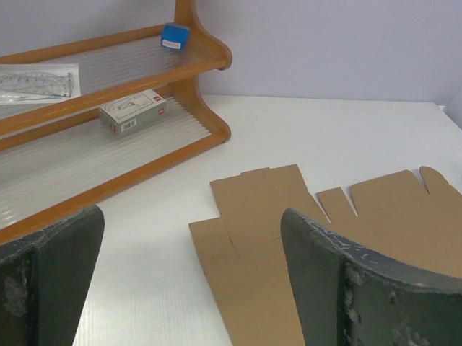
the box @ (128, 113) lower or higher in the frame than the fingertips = Higher.
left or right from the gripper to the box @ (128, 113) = Left.
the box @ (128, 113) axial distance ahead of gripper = 345 millimeters.
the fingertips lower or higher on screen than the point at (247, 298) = Higher.
